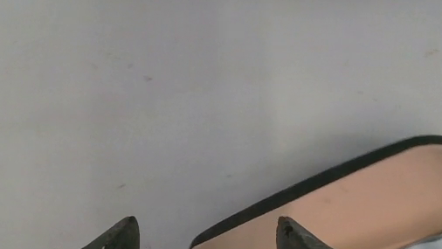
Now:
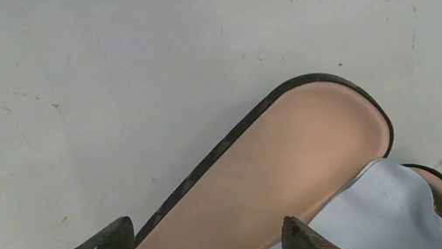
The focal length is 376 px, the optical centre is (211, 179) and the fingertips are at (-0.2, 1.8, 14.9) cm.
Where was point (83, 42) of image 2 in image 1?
[197, 29]
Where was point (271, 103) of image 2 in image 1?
[398, 151]
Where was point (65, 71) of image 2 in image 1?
[169, 49]
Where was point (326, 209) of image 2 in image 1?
out of view
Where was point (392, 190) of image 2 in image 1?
out of view
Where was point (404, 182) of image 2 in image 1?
out of view
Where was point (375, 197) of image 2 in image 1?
out of view
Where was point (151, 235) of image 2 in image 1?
[231, 232]
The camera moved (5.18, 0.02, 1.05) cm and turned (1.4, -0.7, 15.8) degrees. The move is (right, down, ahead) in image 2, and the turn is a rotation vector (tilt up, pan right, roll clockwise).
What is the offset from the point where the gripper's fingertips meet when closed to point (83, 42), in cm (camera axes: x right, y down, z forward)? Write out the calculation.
Same point in image 1: (197, 29)
Lens distortion: small
Without the rotation = (197, 29) rotated by (-1.4, 0.7, -15.8) degrees = (163, 48)
Parallax in x = 163 − 83 = 80 px
Pixels from centre = 163 − 211 = -48 px
Depth = (focal length × move right − pixels from centre × move ahead) / parallax = (376 × 5.18 − (-48) × 1.05) / 80 = (1947.68 − (-50.4)) / 80 = 1998.08 / 80 = 25.0 cm
Right of the camera = (x − centre x) × depth / focal length = (83 − 211) × 25.0 / 376 = -8.5 cm
Down from the camera = (y − centre y) × depth / focal length = (42 − 179) × 25.0 / 376 = -9.1 cm
Offset = (right, down, depth) − fingertips = (-8.5, -9.1, 25.0) − (-0.2, 1.8, 14.9) = (-8.3, -10.9, 10.1) cm
Would the fingertips close on that exact spot? no
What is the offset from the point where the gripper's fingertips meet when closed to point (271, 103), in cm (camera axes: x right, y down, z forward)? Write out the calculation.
Same point in image 1: (398, 151)
Lens distortion: small
Without the rotation = (398, 151) rotated by (-1.4, 0.7, -15.8) degrees = (390, 109)
Parallax in x = 390 − 271 = 119 px
Pixels from centre = 390 − 211 = 179 px
Depth = (focal length × move right − pixels from centre × move ahead) / parallax = (376 × 5.18 − 179 × 1.05) / 119 = (1947.68 − 187.95) / 119 = 1759.73 / 119 = 14.8 cm
Right of the camera = (x − centre x) × depth / focal length = (271 − 211) × 14.8 / 376 = 2.4 cm
Down from the camera = (y − centre y) × depth / focal length = (103 − 179) × 14.8 / 376 = -3.0 cm
Offset = (right, down, depth) − fingertips = (2.4, -3.0, 14.8) − (-0.2, 1.8, 14.9) = (2.6, -4.8, -0.1) cm
Would the fingertips close on that exact spot? no
